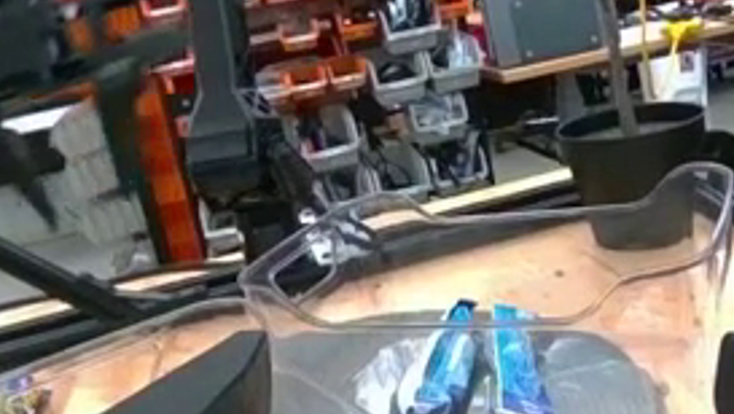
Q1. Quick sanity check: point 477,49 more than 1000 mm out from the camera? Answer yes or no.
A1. Yes.

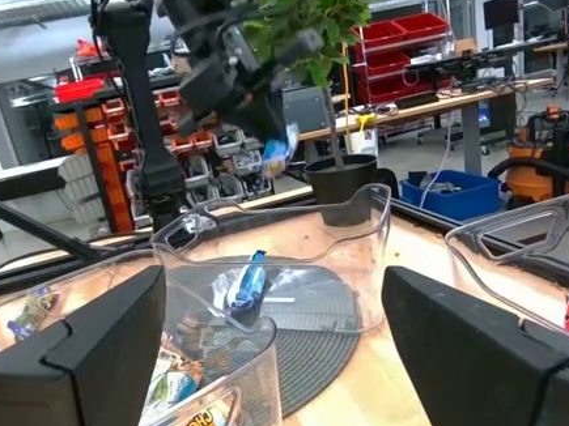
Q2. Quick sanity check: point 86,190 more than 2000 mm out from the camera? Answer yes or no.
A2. Yes.

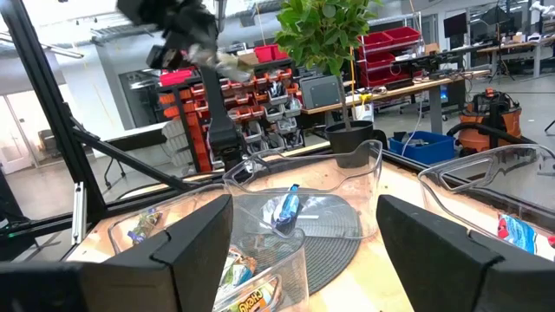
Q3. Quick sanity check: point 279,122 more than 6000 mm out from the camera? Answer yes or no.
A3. No.

